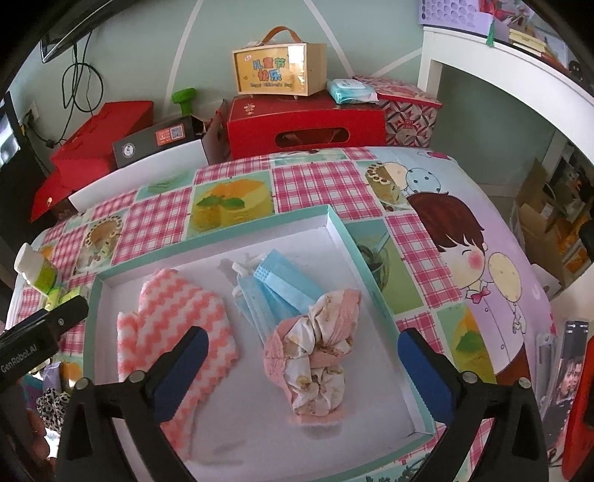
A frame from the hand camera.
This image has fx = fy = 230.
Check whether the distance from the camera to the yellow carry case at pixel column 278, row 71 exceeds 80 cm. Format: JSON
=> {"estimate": false}
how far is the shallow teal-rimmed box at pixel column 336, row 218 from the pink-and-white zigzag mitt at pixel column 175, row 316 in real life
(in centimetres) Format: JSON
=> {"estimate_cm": 17.2}
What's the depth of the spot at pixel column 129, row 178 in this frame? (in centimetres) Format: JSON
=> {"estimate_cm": 35.0}
